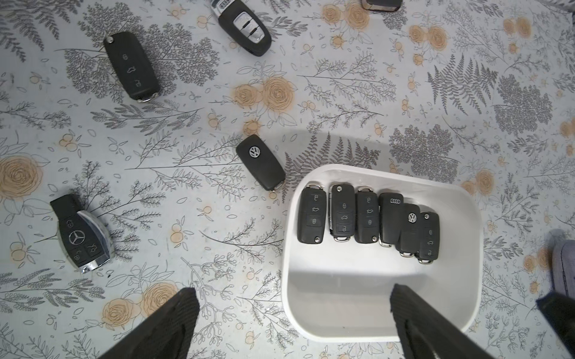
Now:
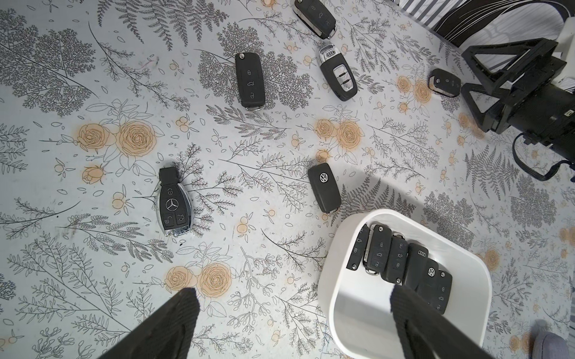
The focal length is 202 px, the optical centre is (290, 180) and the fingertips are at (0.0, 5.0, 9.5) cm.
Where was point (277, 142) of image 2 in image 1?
[191, 129]
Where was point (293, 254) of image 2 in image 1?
[247, 247]
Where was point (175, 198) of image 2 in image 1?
[79, 229]
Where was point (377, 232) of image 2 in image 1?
[336, 193]
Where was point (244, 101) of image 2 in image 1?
[131, 93]
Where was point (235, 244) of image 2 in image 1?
[173, 257]
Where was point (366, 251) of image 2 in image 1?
[329, 218]
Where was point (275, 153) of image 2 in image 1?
[192, 141]
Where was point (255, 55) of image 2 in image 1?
[129, 34]
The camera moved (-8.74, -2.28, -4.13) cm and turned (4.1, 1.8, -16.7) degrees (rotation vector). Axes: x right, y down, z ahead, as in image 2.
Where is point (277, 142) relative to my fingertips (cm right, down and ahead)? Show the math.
Match in image 1: (191, 129)
Lens distortion: small
With the camera's turn undone = (191, 129) rotated by (-4.1, -1.8, 16.7) degrees = (202, 116)
Disparity in x = 202 - 277 = -75 px
Pixels from centre = 202 - 290 = -88 px
Depth = (focal length * move right - pixels from centre * move ahead) / disparity = (202 * (-8.74) - (-88) * (-4.13)) / (-75) = (-1765.48 - 363.44) / (-75) = -2128.92 / (-75) = 28.4 cm
Right of the camera: about -1.9 cm
Down from the camera: about -5.1 cm
From the fingertips = (right, down, depth) - fingertips = (-1.9, -5.1, 28.4) - (0.0, 5.0, 9.5) = (-1.9, -10.1, 18.9) cm
Would the fingertips close on that exact spot? no
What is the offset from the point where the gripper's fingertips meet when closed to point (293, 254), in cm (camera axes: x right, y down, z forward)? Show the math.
Match in image 1: (247, 247)
Lens distortion: small
With the camera's turn undone = (247, 247) rotated by (-4.1, -1.8, 16.7) degrees = (219, 247)
Disparity in x = 219 - 293 = -74 px
Pixels from centre = 219 - 290 = -71 px
Depth = (focal length * move right - pixels from centre * move ahead) / disparity = (202 * (-8.74) - (-71) * (-4.13)) / (-74) = (-1765.48 - 293.23) / (-74) = -2058.71 / (-74) = 27.8 cm
Right of the camera: about 0.5 cm
Down from the camera: about 9.5 cm
From the fingertips = (right, down, depth) - fingertips = (0.5, 9.5, 27.8) - (0.0, 5.0, 9.5) = (0.5, 4.5, 18.3) cm
Would the fingertips close on that exact spot? no
